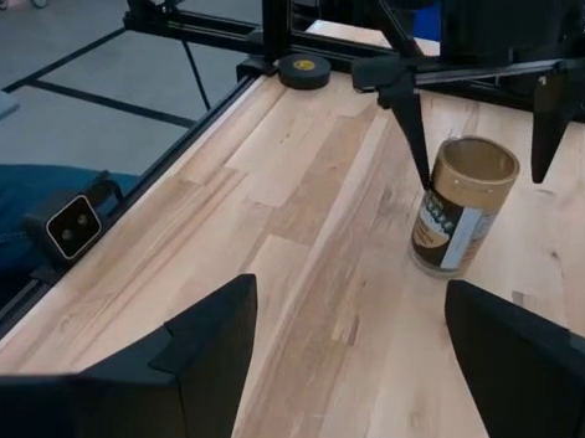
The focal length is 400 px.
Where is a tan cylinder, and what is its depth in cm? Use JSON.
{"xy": [476, 168], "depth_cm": 31.1}
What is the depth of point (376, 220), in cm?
40.2
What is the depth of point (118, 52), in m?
2.55
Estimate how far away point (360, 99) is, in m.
0.56
